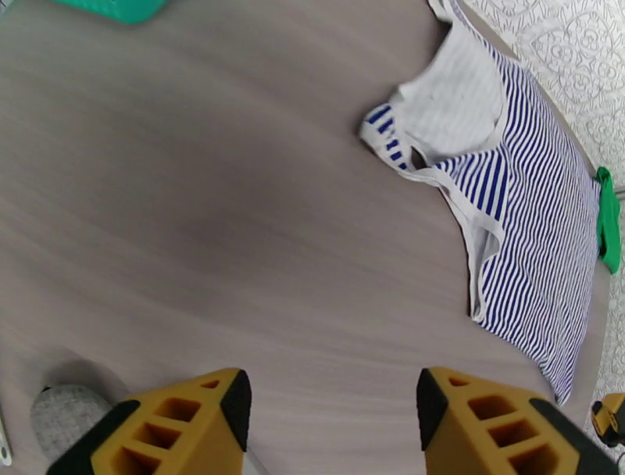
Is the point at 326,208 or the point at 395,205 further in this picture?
the point at 395,205

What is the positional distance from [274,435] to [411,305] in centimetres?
13.2

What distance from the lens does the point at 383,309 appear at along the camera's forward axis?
0.713ft

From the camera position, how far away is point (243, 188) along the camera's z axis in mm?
182

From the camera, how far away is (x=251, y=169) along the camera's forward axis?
0.186 metres

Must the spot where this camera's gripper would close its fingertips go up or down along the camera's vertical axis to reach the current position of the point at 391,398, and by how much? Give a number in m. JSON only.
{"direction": "down", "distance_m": 0.072}

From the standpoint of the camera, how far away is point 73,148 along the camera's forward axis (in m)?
0.135

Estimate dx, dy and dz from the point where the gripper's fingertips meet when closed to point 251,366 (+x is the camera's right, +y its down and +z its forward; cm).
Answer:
(-4.1, 2.6, 7.9)

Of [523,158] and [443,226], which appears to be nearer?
[443,226]

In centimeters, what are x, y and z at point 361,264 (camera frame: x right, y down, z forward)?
(2.6, 2.1, 21.3)

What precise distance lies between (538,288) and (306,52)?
0.370 m

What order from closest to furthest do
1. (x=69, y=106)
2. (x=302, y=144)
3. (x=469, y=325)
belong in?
(x=69, y=106) < (x=302, y=144) < (x=469, y=325)

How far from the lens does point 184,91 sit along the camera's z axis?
17.1 cm

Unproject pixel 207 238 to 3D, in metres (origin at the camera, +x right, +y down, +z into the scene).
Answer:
(-0.061, 0.003, 0.169)

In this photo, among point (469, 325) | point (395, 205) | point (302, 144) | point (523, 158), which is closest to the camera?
point (302, 144)

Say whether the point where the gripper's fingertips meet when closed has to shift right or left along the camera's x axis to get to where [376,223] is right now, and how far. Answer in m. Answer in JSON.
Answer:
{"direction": "right", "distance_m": 0.036}

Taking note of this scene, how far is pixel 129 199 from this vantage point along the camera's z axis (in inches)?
5.90

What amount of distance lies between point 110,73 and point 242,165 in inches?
4.23

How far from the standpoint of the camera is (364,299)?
21.1 centimetres

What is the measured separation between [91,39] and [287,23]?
0.149 metres

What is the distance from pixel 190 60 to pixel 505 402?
22.8 cm

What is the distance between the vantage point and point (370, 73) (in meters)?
0.246

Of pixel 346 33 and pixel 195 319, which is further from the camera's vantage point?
pixel 346 33

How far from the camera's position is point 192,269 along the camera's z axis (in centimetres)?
16.2

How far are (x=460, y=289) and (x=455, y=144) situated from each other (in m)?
0.134

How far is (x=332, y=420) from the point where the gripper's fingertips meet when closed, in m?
0.121

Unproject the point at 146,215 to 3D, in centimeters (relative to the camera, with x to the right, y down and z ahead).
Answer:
(-9.2, -0.9, 15.4)
